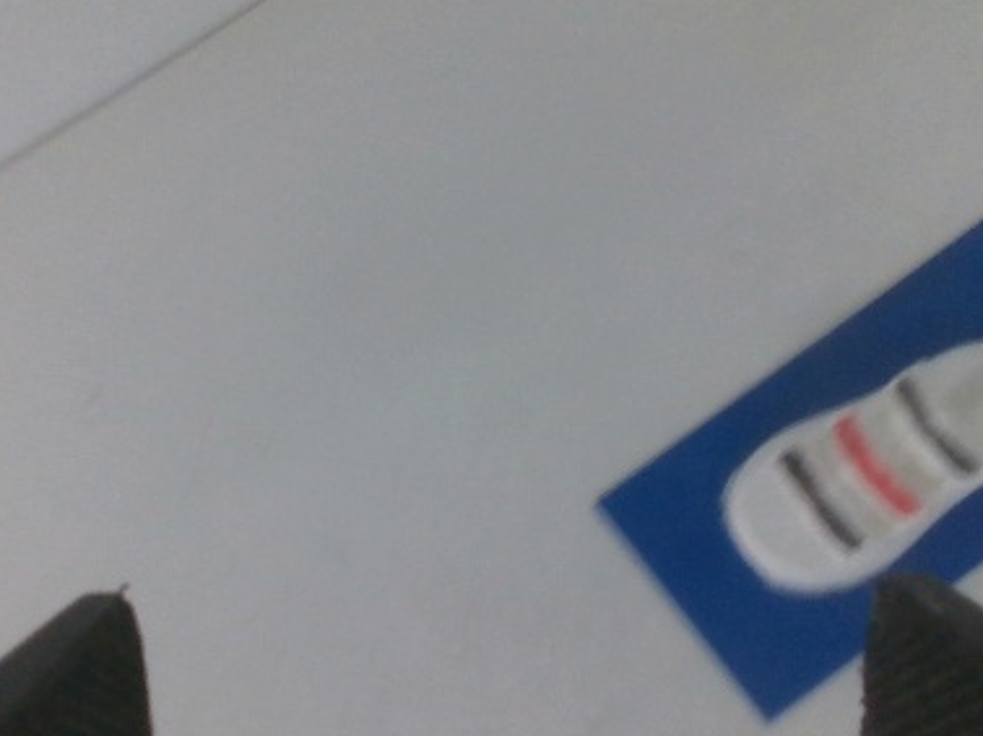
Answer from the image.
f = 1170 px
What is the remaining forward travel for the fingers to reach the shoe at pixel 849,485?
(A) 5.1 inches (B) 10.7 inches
B
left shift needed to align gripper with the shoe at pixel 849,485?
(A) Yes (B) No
B
